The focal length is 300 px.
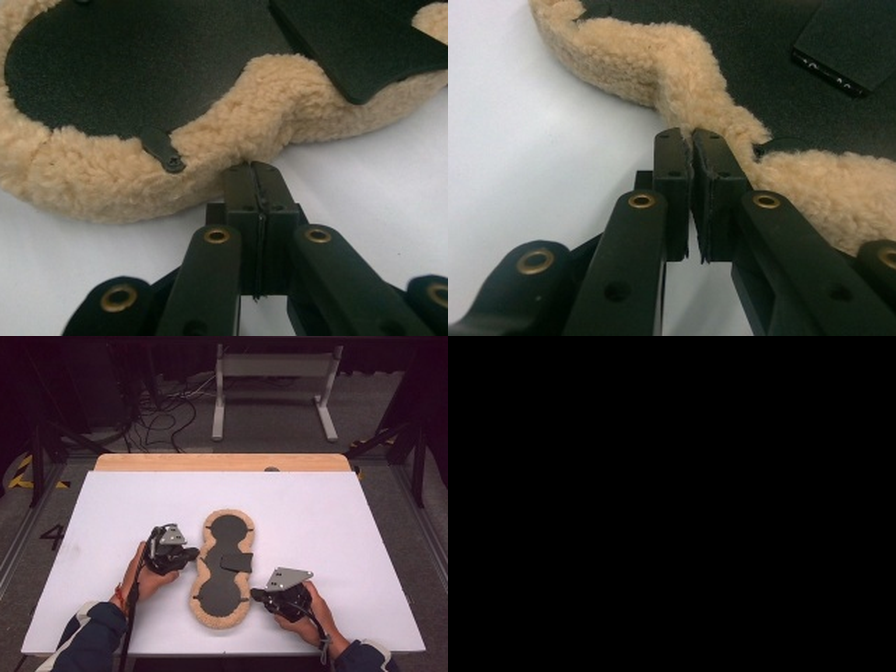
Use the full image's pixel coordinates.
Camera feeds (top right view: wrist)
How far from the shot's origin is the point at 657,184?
77 millimetres

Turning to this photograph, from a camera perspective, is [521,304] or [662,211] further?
[662,211]

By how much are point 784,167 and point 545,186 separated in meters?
0.089

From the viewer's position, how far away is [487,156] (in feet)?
0.405

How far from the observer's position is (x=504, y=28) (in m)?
0.160

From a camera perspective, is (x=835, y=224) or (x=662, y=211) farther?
(x=835, y=224)

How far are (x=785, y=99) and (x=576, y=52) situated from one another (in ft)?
0.284

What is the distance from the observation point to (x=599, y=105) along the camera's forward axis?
0.452 feet

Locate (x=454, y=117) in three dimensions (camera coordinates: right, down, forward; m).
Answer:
(-0.096, -0.023, 0.132)

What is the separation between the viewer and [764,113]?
11.9 cm

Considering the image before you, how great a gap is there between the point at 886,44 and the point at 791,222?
104 mm

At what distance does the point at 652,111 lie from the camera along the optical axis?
0.445ft

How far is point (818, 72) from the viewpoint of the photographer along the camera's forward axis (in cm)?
12.5

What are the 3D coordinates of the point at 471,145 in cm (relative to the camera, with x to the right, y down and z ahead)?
(-8.4, -1.0, 12.6)

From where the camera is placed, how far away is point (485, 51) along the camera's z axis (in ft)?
0.496

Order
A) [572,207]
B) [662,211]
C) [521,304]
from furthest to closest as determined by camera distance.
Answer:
[572,207] → [662,211] → [521,304]

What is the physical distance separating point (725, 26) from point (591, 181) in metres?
0.093
